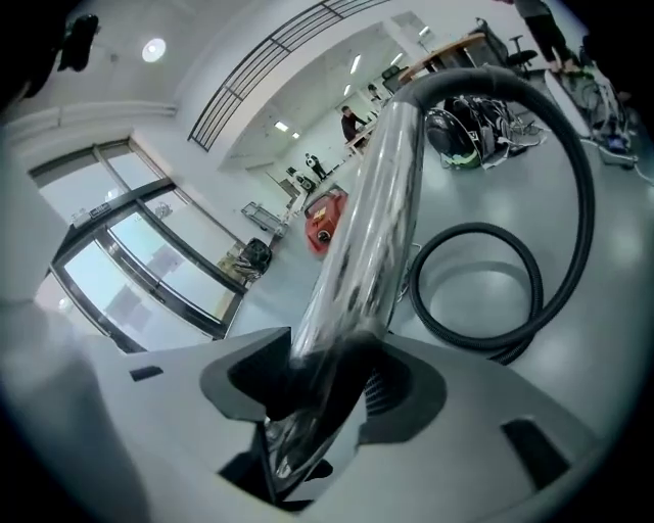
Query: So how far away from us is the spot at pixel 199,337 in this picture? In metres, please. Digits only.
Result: 1.646
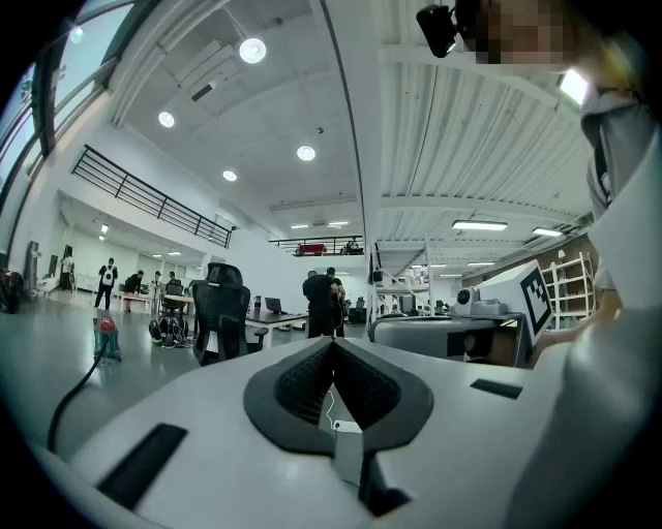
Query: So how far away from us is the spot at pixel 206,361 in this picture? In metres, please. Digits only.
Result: 0.891
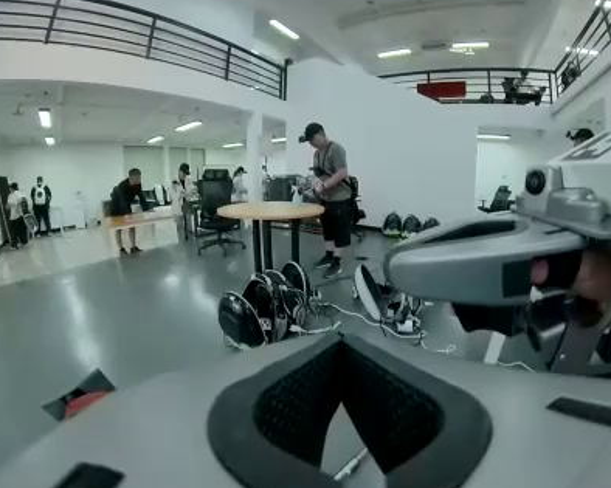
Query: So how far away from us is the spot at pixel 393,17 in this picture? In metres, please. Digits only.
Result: 4.550
